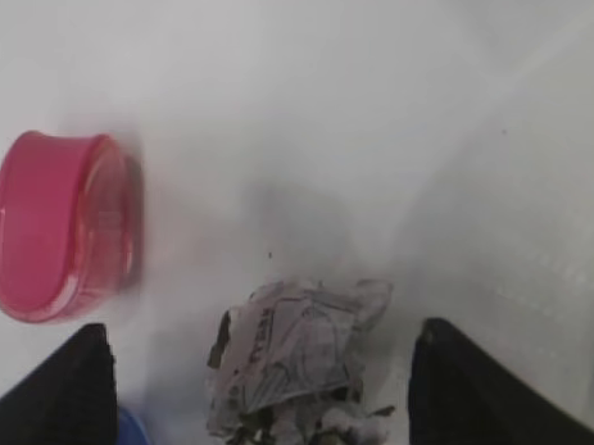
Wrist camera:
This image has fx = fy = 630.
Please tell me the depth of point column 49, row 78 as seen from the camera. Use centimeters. 14.8 cm
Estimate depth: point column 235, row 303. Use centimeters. 15.5 cm
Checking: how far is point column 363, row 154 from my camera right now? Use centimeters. 15.0 cm
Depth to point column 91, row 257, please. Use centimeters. 12.4 cm
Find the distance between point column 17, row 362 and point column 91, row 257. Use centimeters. 5.2 cm
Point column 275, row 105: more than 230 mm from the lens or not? No
